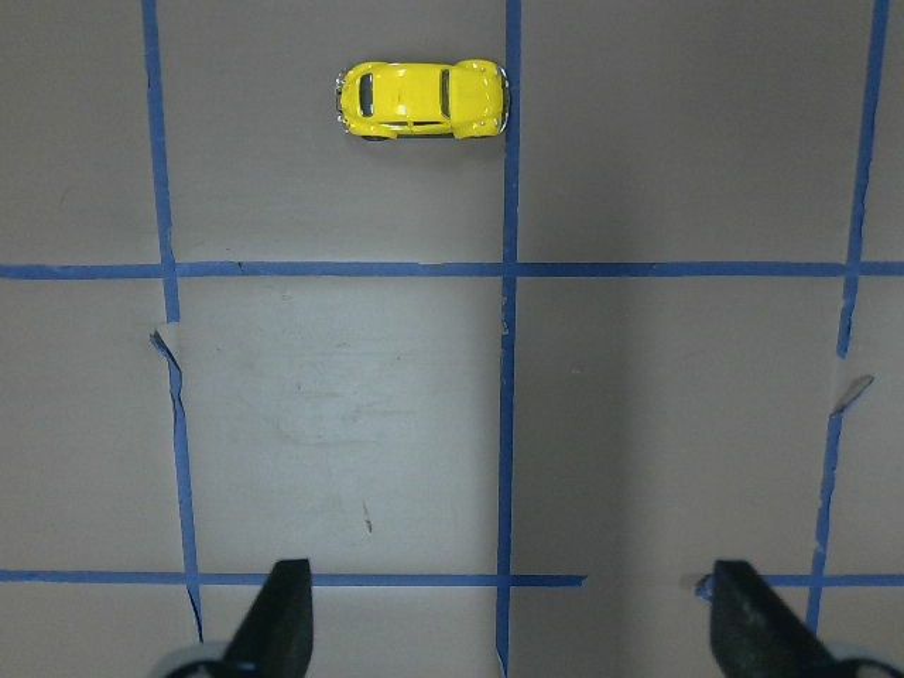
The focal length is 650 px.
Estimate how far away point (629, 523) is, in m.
0.497
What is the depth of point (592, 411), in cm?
48.1
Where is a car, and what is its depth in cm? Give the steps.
Pixel: (384, 99)
Edges: (336, 102), (507, 98)
Size in pixels = √((507 − 336)² + (102 − 98)²) = 171 px
Actual size ≈ 11.2 cm
Distance = focal length × actual size ÷ size in pixels = 650 × 11.2 ÷ 171 = 42.6 cm
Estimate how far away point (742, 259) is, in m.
0.460
